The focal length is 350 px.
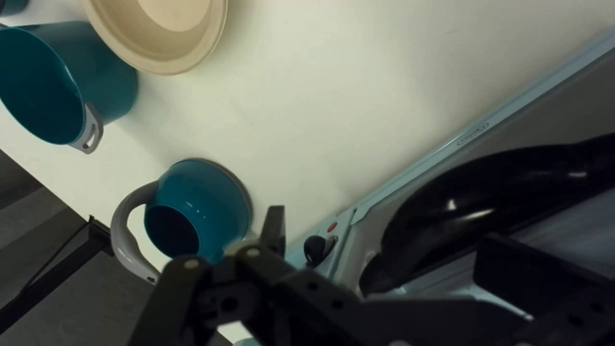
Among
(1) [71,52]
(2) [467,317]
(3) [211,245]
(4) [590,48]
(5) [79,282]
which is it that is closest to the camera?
(2) [467,317]

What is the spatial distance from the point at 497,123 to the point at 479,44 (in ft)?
0.21

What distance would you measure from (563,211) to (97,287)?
2.858ft

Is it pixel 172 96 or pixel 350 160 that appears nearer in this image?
pixel 350 160

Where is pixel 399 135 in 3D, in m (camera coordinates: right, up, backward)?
(0.085, 0.036, -0.330)

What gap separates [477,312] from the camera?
0.09 m

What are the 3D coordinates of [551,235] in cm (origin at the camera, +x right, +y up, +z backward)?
(9.5, -2.4, -13.8)

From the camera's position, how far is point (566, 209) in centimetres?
13.7

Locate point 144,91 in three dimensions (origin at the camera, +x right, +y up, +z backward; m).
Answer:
(-0.184, 0.092, -0.395)

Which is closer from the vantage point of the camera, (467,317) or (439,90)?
(467,317)

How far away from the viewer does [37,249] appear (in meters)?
0.74

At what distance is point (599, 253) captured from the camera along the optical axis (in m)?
0.12

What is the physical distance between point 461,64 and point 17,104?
43.6 cm

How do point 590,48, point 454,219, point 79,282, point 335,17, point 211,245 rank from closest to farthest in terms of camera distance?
point 454,219, point 590,48, point 335,17, point 211,245, point 79,282

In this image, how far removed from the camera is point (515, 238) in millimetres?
127

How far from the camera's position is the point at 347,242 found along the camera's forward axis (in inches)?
11.03

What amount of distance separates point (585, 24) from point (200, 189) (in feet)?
1.18

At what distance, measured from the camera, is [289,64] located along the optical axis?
329mm

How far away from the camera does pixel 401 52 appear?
0.29 metres

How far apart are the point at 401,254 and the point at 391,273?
0.45 inches

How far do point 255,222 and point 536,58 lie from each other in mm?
326

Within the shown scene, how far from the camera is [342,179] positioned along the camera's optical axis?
37.2cm

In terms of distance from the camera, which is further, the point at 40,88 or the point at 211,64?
the point at 40,88
